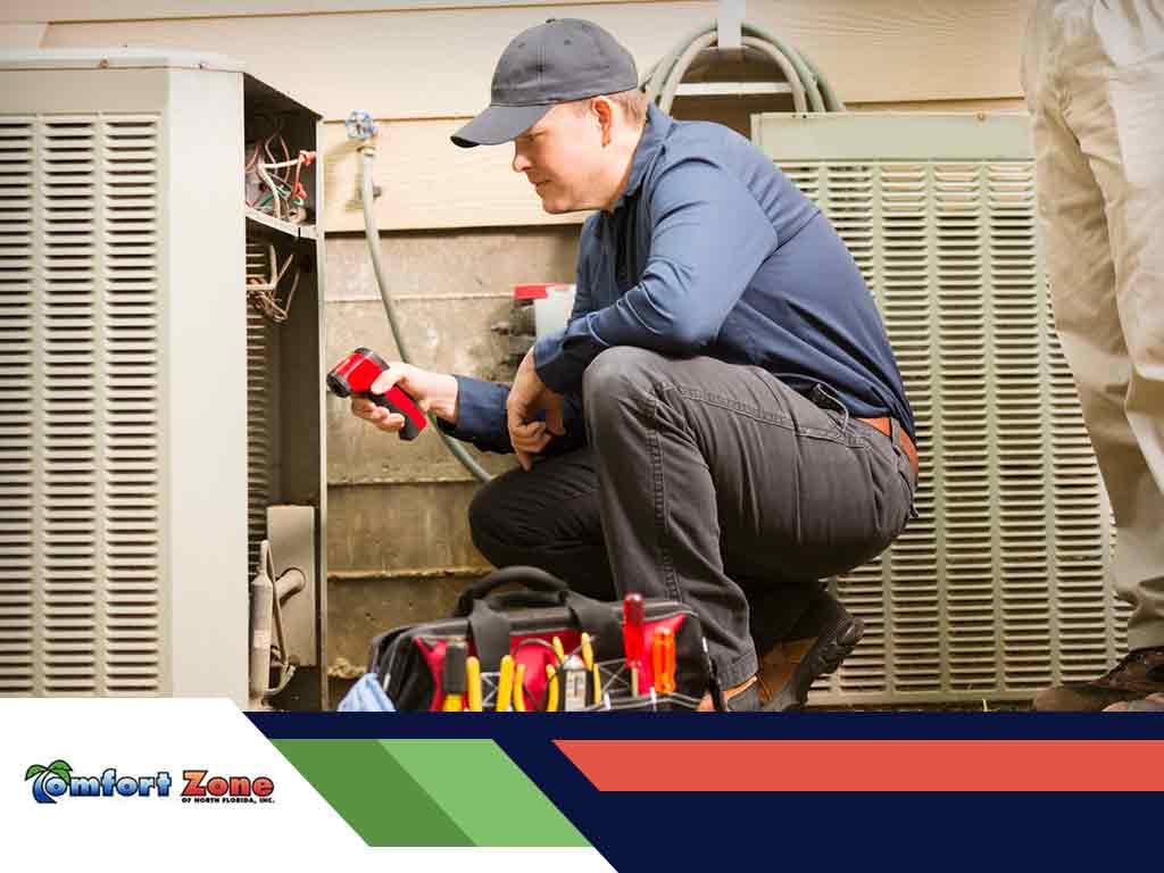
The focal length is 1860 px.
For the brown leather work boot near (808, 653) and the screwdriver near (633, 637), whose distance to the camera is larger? the brown leather work boot
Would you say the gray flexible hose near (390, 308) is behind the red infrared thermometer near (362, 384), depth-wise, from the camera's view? yes
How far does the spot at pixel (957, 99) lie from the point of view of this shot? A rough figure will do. approximately 291 cm
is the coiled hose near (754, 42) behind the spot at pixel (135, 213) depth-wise yes
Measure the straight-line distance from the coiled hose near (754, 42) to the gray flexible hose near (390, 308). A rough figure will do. approximately 68 cm
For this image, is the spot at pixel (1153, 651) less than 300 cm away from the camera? yes
